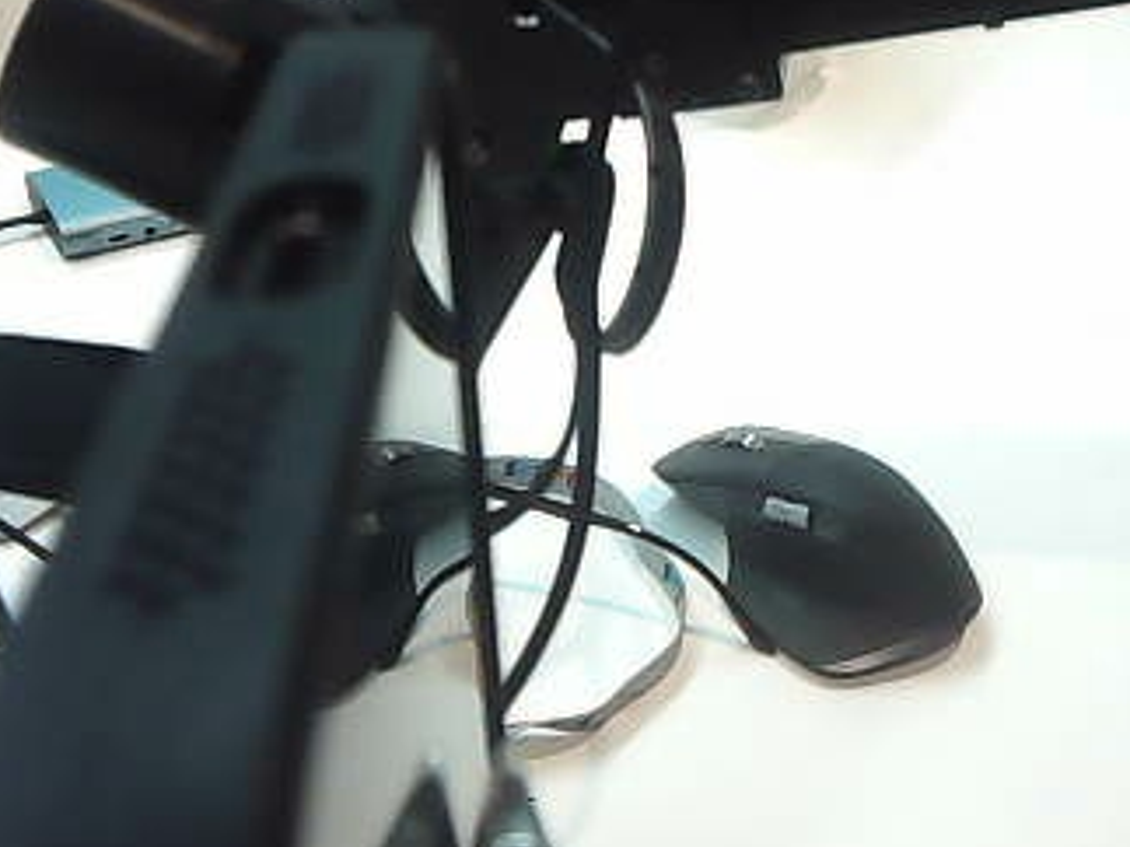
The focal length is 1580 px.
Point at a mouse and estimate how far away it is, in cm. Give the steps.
Pixel: (827, 544)
Opposite edges: (728, 432), (915, 663)
Apparent size = √((915 − 728)² + (663 − 432)²) = 297 px
True size ≈ 10.3 cm
Distance from the camera = focal length × true size ÷ apparent size = 1580 × 10.3 ÷ 297 = 54.8 cm
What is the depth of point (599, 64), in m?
0.29
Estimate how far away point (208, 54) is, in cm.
30.8
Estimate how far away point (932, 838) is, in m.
0.49
